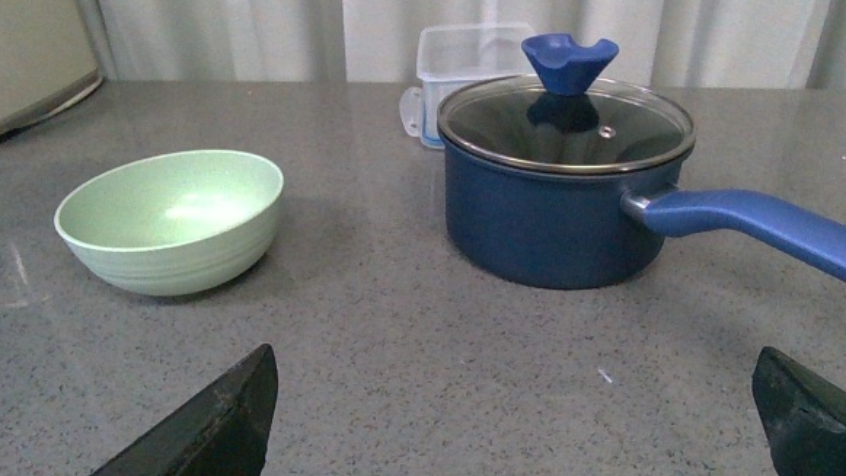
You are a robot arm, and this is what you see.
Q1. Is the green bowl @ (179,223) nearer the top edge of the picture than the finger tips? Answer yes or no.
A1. Yes.

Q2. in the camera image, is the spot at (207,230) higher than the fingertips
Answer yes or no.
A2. Yes.

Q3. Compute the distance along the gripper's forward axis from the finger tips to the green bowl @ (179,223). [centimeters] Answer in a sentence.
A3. Along the gripper's pointing direction, the green bowl @ (179,223) lies ahead of the fingertips by 28.3 centimeters.

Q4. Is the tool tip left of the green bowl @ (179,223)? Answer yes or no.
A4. no

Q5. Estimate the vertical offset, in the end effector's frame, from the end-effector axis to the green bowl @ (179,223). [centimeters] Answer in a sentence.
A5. The up/down offset of the green bowl @ (179,223) from the tool axis, in the gripper's frame, is 13.2 centimeters down.

